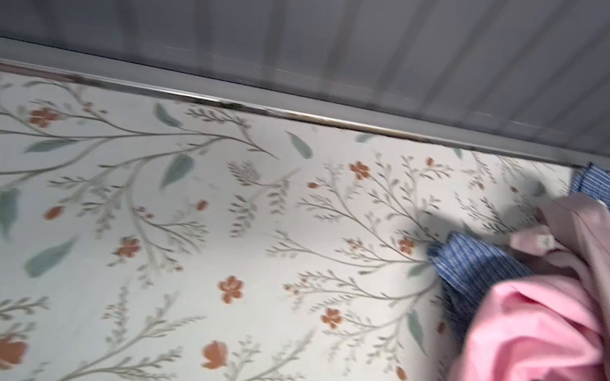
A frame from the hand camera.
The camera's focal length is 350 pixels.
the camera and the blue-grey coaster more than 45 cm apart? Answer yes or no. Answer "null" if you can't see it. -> null
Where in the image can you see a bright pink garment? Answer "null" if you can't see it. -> (x=526, y=338)
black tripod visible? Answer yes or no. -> no
